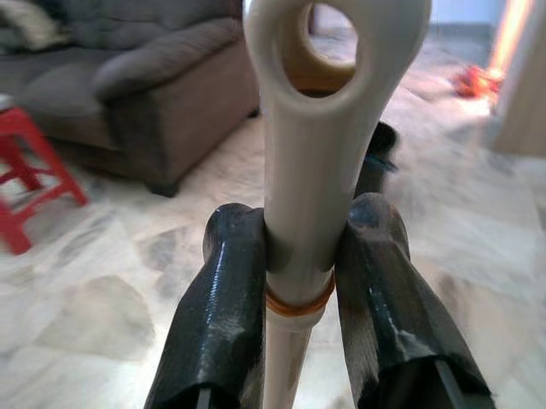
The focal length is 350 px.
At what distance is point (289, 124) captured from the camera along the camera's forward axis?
64 mm

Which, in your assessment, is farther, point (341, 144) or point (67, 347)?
point (67, 347)

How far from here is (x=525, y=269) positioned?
3.260ft

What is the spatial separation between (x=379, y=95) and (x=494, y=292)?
1096mm

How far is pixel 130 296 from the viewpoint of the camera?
105.0cm

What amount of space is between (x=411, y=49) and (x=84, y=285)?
4.082 feet

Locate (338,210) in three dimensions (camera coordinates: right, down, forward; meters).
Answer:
(0.015, 0.002, 0.080)

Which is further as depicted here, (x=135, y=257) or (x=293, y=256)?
(x=135, y=257)

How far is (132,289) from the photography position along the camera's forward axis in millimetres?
1072

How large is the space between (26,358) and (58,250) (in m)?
0.40

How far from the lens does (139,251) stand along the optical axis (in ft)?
3.92

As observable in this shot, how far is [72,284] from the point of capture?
1.11 meters

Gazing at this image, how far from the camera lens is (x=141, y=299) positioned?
1.04m

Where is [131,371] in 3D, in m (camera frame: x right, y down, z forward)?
(-0.358, 0.431, 0.879)

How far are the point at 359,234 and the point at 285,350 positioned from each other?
0.07 metres

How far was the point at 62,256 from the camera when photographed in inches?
47.68
